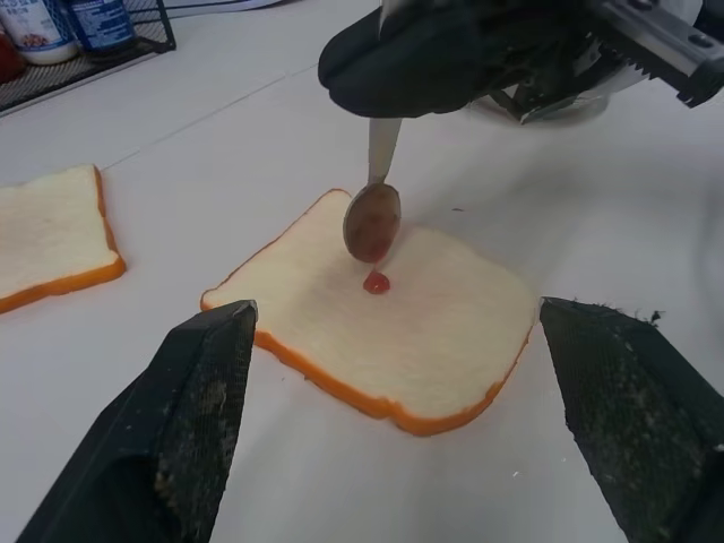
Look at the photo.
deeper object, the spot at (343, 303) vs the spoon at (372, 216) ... The spot at (343, 303)
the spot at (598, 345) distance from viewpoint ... 3.1 inches
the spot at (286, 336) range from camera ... 7.9 inches
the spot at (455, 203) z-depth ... 10.9 inches
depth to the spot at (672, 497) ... 2.4 inches
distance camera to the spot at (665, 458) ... 2.5 inches
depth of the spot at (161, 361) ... 2.8 inches
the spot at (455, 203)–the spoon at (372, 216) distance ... 4.6 inches
